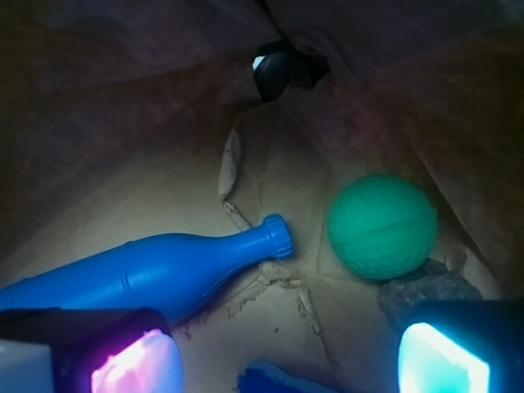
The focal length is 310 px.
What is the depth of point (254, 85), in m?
0.136
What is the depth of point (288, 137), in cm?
13.9
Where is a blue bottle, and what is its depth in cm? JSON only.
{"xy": [156, 272], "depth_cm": 10.5}
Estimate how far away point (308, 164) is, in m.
0.138
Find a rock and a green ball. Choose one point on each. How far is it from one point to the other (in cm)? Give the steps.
Rock: at (425, 290), depth ~ 10.4 cm
Green ball: at (381, 226), depth ~ 10.5 cm
Gap in the image plane ~ 2.7 cm
Depth gap = 10.5 - 10.4 = 0.1 cm
Total distance = sqrt(gap in the image plane**2 + depth gap**2) = sqrt(2.7**2 + 0.1**2) = 2.7 cm
